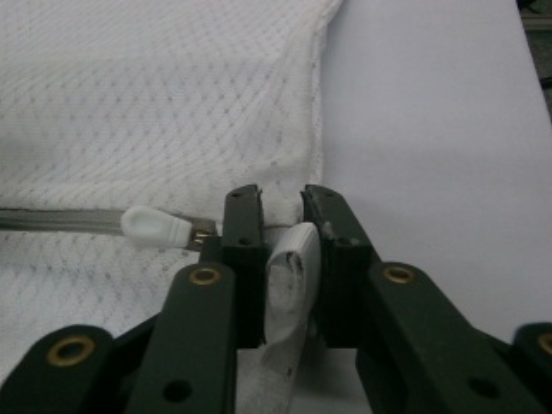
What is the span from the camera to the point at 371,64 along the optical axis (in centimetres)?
15.7

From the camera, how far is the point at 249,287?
0.244ft

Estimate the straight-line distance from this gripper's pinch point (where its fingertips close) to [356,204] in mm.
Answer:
26

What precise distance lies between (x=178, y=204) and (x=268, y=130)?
0.04m

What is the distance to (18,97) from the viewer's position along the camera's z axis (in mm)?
155

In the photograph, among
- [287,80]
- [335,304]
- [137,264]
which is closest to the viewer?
[335,304]

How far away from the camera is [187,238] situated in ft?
0.32

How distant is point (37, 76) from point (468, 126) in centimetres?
17.7

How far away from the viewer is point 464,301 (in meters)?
0.11

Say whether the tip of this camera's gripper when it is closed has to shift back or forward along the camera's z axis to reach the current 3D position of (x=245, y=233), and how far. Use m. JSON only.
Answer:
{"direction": "back", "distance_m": 0.034}

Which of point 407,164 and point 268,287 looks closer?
point 268,287

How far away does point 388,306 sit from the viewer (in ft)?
0.21

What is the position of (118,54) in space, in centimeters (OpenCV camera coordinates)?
(-7.3, -7.0, 16.9)

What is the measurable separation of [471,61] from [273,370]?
141mm

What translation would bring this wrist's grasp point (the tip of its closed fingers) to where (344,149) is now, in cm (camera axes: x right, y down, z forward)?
(2.0, -2.7, 2.3)

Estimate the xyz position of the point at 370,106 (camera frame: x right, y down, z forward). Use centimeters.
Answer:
(3.6, -3.9, 14.5)

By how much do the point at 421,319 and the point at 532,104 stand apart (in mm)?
118

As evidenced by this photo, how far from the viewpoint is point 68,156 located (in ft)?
0.47

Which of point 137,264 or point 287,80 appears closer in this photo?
point 137,264

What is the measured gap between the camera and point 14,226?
0.422 ft

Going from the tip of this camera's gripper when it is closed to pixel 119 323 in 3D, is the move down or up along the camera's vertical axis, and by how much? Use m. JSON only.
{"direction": "down", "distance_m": 0.024}

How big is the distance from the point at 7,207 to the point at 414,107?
155 millimetres

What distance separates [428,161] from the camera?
0.13 metres

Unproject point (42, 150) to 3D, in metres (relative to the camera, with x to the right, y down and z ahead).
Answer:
(-0.092, -0.022, 0.144)

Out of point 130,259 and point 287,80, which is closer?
point 130,259

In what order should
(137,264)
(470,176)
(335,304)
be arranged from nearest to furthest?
(335,304)
(137,264)
(470,176)
